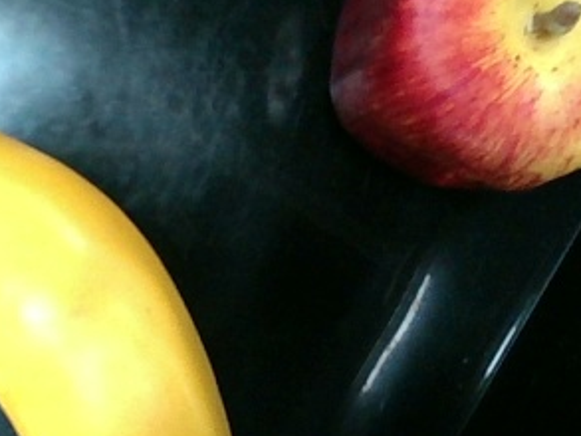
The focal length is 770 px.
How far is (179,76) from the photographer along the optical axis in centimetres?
20.6

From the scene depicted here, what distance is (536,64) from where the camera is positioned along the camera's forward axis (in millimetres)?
160

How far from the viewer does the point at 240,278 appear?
0.213m

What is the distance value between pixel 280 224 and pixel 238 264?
0.052 feet

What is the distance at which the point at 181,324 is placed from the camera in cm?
12.6

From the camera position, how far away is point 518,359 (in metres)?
0.229

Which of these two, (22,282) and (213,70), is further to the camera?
(213,70)

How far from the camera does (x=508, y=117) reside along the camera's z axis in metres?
0.161

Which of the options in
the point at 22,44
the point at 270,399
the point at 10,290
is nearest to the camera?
the point at 10,290

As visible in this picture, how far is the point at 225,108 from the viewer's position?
0.687 ft

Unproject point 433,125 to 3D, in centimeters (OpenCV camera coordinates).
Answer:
(2.9, -1.8, 16.5)

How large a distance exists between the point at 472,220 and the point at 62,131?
0.118 meters

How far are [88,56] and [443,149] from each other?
0.307 ft

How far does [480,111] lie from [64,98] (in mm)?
103

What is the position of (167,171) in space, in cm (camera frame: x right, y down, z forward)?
(-3.3, -1.2, 20.6)

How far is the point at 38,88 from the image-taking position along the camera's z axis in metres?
0.197

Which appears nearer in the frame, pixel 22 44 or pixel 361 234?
pixel 22 44

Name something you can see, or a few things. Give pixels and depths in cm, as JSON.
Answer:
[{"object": "box floor", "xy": [179, 6], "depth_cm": 20.5}, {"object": "apple", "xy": [506, 16], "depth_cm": 15.8}, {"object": "banana", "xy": [58, 363], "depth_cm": 11.6}]
